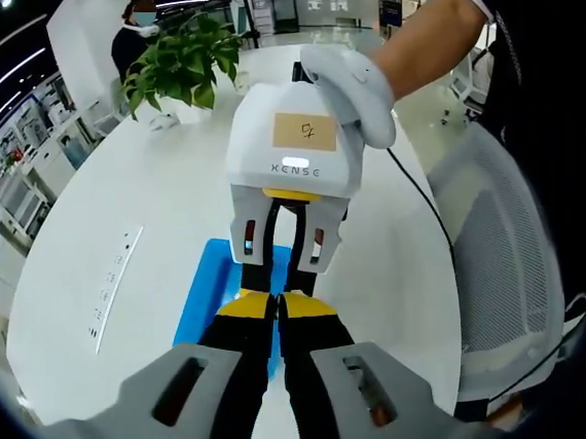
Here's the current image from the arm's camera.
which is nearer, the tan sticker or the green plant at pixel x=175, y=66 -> the tan sticker
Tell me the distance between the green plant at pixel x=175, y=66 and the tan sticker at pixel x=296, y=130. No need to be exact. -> around 0.52 metres
